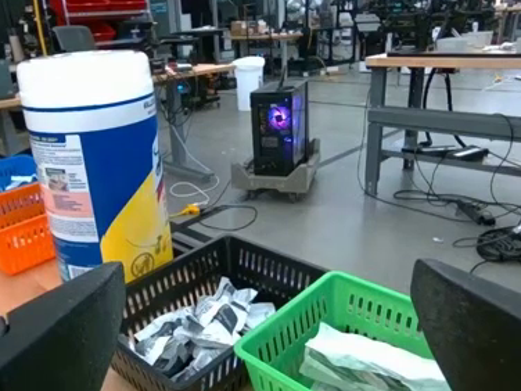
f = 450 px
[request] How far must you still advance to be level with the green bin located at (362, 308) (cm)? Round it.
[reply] about 17cm
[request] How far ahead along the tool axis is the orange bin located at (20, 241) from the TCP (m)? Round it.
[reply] about 0.31m
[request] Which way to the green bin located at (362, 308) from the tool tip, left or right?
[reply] right
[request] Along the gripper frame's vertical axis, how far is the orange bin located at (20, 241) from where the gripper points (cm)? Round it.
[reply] down: 14cm
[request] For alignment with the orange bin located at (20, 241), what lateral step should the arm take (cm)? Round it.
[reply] left: 21cm
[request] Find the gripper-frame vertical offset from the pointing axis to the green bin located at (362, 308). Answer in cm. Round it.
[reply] down: 13cm
